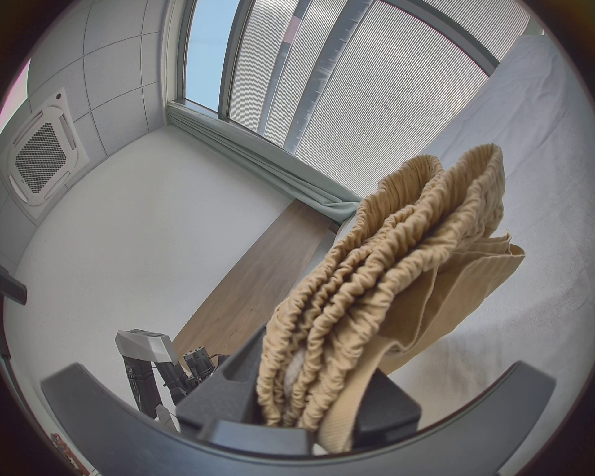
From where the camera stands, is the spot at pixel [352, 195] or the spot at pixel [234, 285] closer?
spot at pixel [234, 285]
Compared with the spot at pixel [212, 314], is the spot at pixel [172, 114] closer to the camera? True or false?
false
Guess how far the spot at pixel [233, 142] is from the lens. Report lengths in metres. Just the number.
1.258
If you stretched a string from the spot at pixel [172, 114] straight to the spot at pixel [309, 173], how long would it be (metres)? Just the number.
1.880
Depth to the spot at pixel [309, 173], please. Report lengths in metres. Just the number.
1.182
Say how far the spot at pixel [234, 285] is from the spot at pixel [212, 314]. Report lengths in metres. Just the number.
0.217
